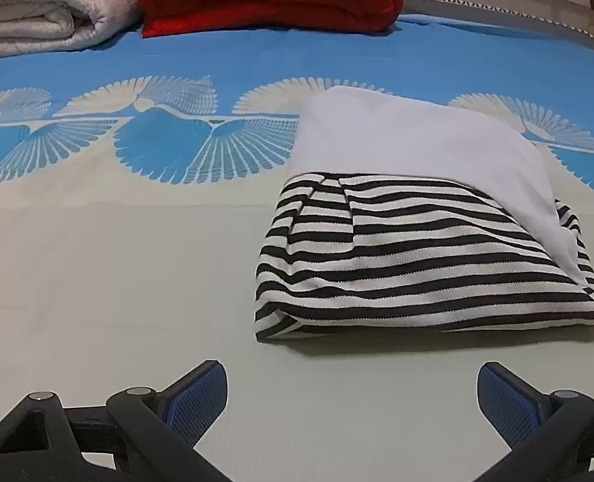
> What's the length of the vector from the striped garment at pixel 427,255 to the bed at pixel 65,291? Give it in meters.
0.326 m
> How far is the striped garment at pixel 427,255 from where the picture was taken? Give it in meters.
0.313 m
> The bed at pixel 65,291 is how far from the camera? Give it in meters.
0.383 m
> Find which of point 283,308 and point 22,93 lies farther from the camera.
Point 22,93
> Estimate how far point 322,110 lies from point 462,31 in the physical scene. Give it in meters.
0.791 m
